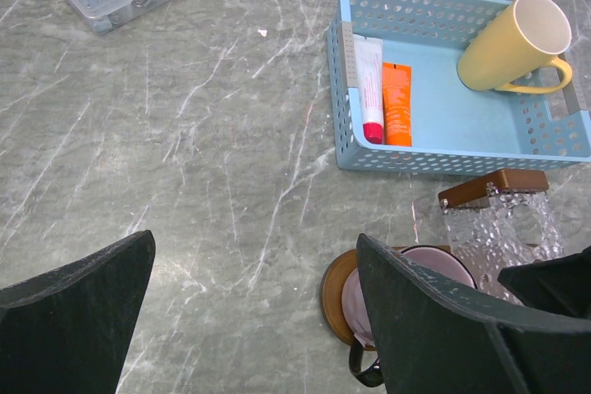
**Which one is the hand closer to, the red cap or the yellow mug? Reply in plain English.**
I'd say the red cap.

**Tell me the along-axis distance from the gripper's tips to the orange toothpaste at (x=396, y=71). Reply in plain English.**
That'd be 337 millimeters.

**Find the distance between the white tube and the camera. Reply in plain English.**
459 millimeters from the camera.

